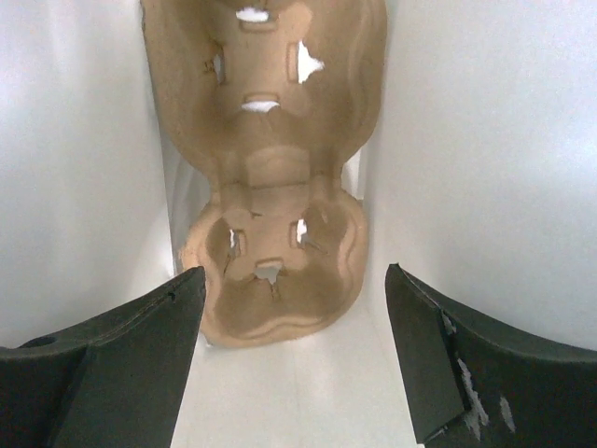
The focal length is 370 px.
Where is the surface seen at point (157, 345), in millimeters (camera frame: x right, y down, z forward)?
(-39, 32, 99)

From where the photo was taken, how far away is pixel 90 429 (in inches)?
2.76

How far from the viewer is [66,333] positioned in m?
0.08

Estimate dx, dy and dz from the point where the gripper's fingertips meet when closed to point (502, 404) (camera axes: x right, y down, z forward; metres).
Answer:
(0.038, 0.012, -0.084)

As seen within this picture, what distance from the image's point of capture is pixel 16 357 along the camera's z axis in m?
0.05

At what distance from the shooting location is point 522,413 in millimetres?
60

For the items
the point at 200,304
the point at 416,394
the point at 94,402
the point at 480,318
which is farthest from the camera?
the point at 200,304

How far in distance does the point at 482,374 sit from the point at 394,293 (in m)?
0.07

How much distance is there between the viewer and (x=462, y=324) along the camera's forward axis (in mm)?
87

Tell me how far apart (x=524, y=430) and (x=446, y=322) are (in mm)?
31

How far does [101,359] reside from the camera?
7.2 centimetres

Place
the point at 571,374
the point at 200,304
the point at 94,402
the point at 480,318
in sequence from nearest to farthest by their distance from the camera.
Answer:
the point at 571,374, the point at 94,402, the point at 480,318, the point at 200,304

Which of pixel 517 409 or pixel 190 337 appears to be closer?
pixel 517 409

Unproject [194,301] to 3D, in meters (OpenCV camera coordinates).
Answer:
(-0.038, 0.027, 0.135)

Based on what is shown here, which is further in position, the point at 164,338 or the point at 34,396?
the point at 164,338

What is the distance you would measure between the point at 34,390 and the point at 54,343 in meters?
0.02

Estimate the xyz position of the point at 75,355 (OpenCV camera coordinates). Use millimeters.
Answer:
(-40, 23, 64)

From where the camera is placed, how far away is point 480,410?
0.237ft

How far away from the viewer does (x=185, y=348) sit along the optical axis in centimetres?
12.4

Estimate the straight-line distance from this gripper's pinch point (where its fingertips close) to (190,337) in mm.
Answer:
46

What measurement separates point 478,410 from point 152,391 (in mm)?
79

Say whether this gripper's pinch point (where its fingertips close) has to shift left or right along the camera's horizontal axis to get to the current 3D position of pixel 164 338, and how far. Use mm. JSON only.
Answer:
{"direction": "left", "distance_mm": 37}

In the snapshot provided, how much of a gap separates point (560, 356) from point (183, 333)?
103 mm

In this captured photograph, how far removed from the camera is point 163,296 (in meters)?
0.11

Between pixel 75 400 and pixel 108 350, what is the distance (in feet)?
0.04

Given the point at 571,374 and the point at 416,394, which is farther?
the point at 416,394
